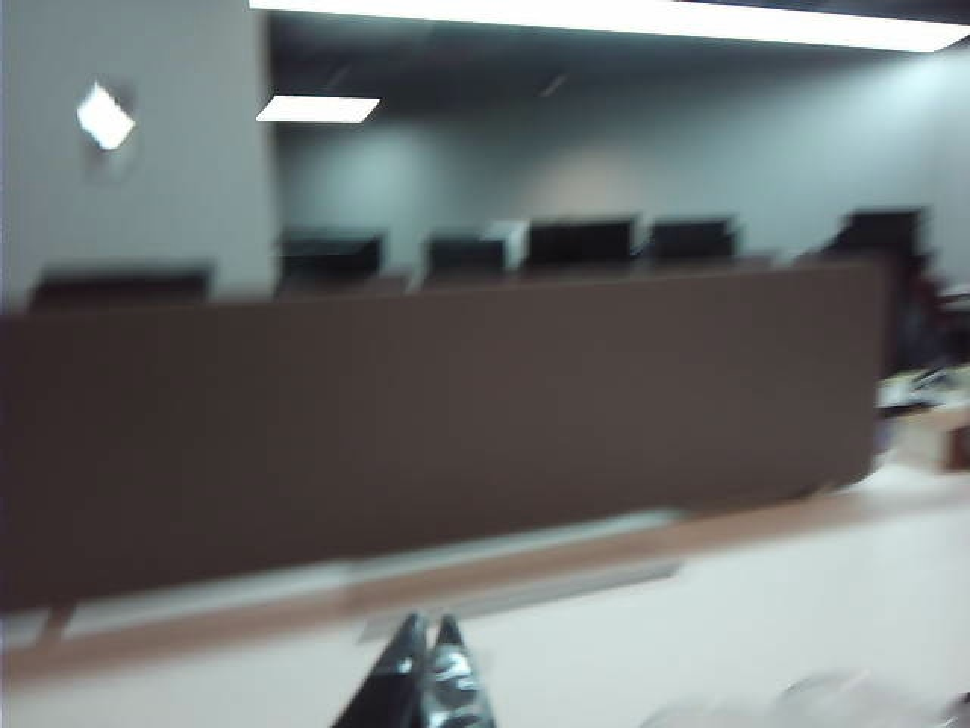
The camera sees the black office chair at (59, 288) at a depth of 107 centimeters.
